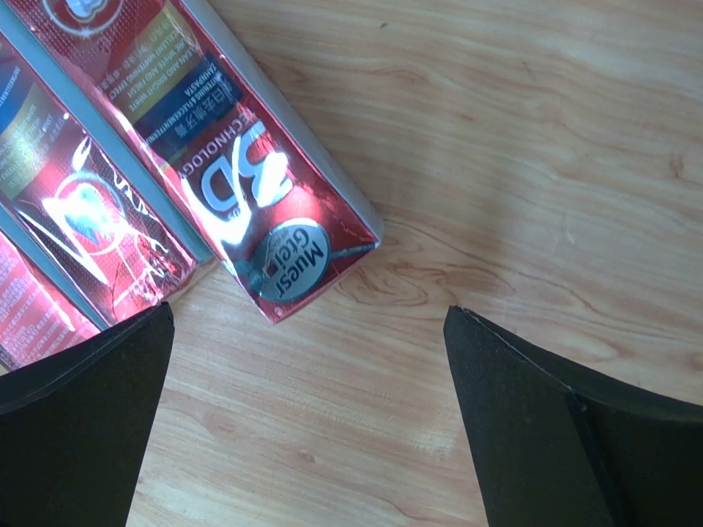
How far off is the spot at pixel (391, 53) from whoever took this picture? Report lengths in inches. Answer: 7.8
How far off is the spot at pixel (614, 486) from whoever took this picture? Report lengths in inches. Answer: 2.7
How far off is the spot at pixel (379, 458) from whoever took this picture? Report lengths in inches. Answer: 9.5
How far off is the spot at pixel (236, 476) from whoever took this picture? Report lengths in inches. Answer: 10.0
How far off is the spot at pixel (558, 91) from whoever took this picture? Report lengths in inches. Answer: 7.6
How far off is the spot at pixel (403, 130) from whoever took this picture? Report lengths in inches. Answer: 8.0
